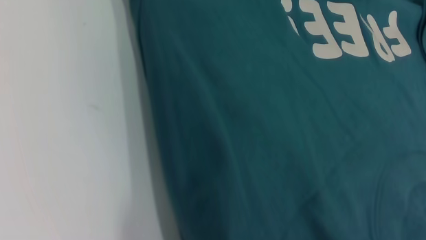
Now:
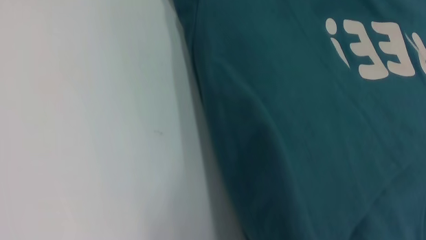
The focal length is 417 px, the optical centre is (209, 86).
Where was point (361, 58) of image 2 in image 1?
[315, 37]
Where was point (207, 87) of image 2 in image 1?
[152, 59]
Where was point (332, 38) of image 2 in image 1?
[287, 15]
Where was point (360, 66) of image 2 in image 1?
[314, 45]
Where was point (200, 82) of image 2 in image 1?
[145, 53]
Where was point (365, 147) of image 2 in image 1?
[317, 125]
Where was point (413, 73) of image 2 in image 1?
[367, 54]
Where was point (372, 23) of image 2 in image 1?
[328, 2]
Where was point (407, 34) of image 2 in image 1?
[362, 15]
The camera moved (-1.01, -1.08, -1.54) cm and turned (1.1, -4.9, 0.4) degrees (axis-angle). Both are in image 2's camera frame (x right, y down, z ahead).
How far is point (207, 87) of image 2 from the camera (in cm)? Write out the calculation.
Same point in image 1: (152, 59)
Lens distortion: small
Without the rotation = (152, 59) rotated by (-1.1, 4.9, -0.4) degrees = (188, 67)
Parallax in y = 67 - 87 = -20 px
Pixels from centre = 67 - 86 = -19 px
Depth = (focal length * move down - pixels from centre * move ahead) / parallax = (417 * (-1.08) - (-19) * (-1.54)) / (-20) = (-450.36 - 29.26) / (-20) = -479.62 / (-20) = 24.0 cm
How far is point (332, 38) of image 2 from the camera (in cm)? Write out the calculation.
Same point in image 1: (287, 15)
Lens distortion: small
Without the rotation = (287, 15) rotated by (-1.1, 4.9, -0.4) degrees = (324, 21)
Parallax in y = 21 - 38 = -17 px
Pixels from centre = 21 - 86 = -65 px
Depth = (focal length * move down - pixels from centre * move ahead) / parallax = (417 * (-1.08) - (-65) * (-1.54)) / (-17) = (-450.36 - 100.1) / (-17) = -550.46 / (-17) = 32.4 cm
